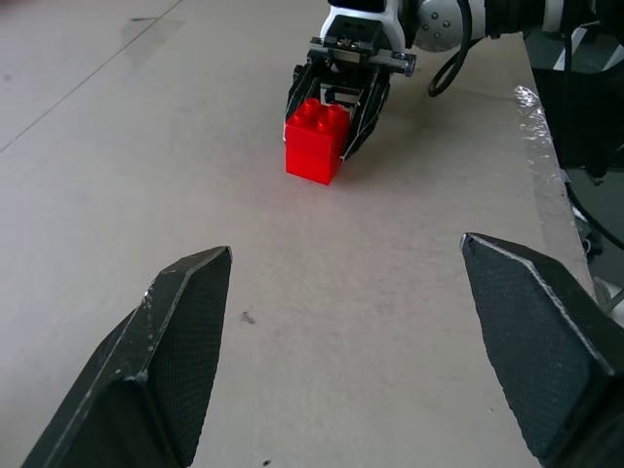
The red cube at pixel <314, 138> and the surface at <410, 162>: which of them is farther from the lens? Reply in plain English.
Answer:
The farther one is the surface at <410, 162>.
Can you measure the red cube at pixel <314, 138> to the surface at <241, 213>? Measure in millimetres. Roughly is fine. Reply in plain English.
Answer:
Best guess: 64 mm.
how about the surface at <191, 439>, is it farther than 55 mm from the camera
Write 1 for yes and 0 for no.
Answer:
1
Which has the lower depth value, the surface at <241, 213> or the surface at <508, 313>? Reply in plain English.
Answer:
Pretty sure it's the surface at <508, 313>.
